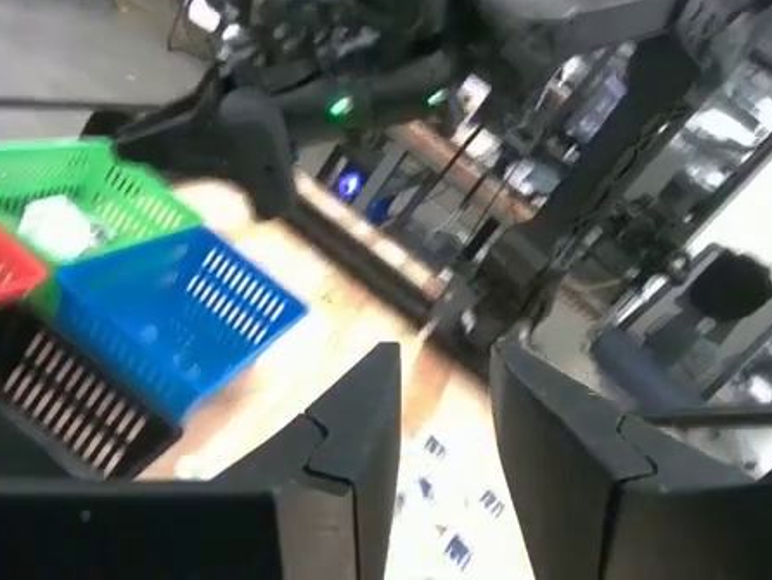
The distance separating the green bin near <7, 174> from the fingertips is 40.1 centimeters.
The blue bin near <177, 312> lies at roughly 43.2 centimeters from the camera.
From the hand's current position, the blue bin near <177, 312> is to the left.
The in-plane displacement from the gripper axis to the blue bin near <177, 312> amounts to 18.2 centimeters to the left and 12.0 centimeters down.
